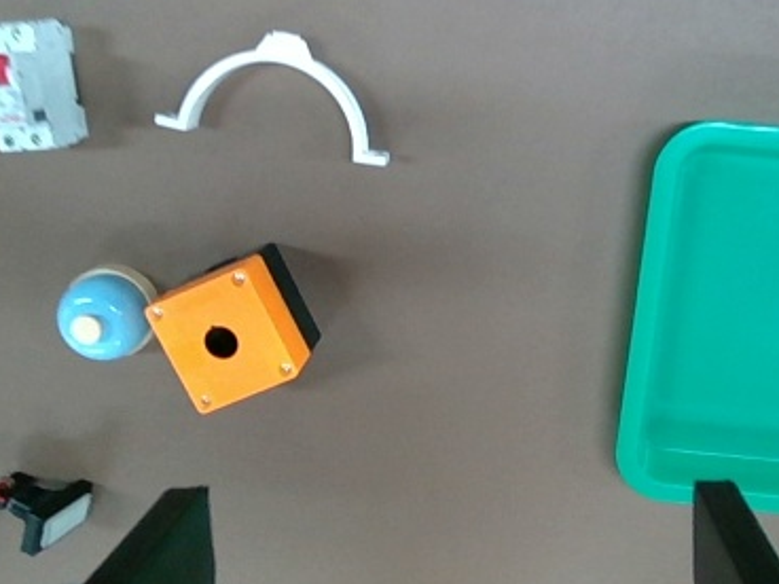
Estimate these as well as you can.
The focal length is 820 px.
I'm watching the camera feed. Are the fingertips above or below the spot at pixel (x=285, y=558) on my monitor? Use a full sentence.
In the photo, the fingertips are above the spot at pixel (x=285, y=558).

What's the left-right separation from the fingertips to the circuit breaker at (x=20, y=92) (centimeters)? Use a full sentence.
The lateral move that lines the hand up with the circuit breaker at (x=20, y=92) is 27.3 centimetres to the left.

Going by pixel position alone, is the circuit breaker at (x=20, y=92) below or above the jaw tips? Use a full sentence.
The circuit breaker at (x=20, y=92) appears above the jaw tips in the image.

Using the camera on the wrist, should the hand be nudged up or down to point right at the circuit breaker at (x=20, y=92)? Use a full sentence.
In the wrist camera frame, the gripper points at the circuit breaker at (x=20, y=92) by going up.

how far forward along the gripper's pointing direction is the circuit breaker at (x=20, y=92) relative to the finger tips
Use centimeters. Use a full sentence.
Depth-wise, along the approach, the circuit breaker at (x=20, y=92) lies in front of the fingers by 33.0 centimetres.

